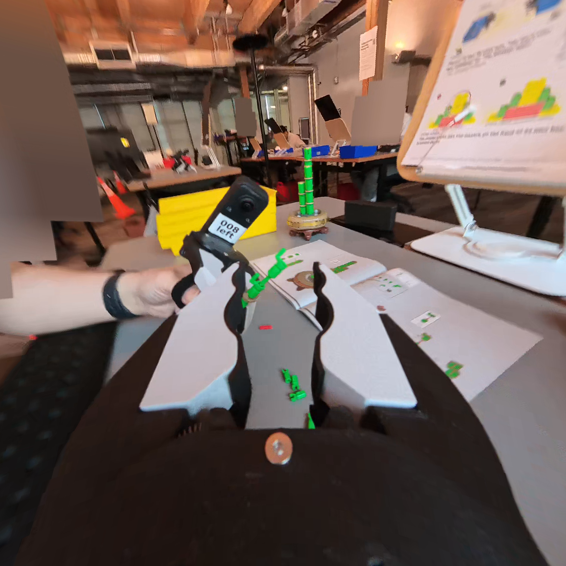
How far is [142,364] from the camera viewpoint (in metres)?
0.07

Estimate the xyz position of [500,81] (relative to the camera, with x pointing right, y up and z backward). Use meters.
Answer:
(0.279, 0.259, -0.305)

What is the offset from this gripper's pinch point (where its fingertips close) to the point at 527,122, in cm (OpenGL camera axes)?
(28.9, 17.5, -12.5)

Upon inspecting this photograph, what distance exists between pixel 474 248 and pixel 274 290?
0.35 metres

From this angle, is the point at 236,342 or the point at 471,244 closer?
the point at 236,342

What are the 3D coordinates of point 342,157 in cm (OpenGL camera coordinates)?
(57.0, 119.8, -226.7)

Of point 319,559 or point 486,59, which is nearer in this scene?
point 319,559

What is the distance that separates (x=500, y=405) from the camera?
7.50 inches

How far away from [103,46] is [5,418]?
23.273 feet

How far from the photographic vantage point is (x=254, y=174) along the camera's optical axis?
187.88 inches

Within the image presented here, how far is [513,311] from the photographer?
0.914 ft

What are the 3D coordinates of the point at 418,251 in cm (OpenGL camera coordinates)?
(25.4, 5.8, -44.4)

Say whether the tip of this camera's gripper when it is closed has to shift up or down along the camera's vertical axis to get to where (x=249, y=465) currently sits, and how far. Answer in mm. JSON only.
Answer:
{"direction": "down", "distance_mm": 50}

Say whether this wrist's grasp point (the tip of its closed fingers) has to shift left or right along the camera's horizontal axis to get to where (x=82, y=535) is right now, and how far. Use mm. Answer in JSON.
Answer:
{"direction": "left", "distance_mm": 32}

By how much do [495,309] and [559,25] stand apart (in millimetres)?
316

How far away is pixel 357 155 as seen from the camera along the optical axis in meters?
2.15

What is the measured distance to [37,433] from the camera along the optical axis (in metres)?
0.20

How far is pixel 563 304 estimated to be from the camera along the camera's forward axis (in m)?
0.28

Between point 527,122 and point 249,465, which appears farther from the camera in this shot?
point 527,122

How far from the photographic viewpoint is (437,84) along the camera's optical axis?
1.236ft

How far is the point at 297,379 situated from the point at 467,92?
1.486 ft

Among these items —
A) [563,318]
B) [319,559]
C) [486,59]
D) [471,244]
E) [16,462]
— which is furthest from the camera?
[471,244]

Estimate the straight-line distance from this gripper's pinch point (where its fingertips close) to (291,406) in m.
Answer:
0.14

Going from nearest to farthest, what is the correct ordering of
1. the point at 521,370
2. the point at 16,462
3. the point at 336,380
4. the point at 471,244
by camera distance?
the point at 336,380
the point at 16,462
the point at 521,370
the point at 471,244

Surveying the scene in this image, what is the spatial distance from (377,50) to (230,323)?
401.9 cm

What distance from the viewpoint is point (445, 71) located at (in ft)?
1.20

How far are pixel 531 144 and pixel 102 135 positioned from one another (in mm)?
6648
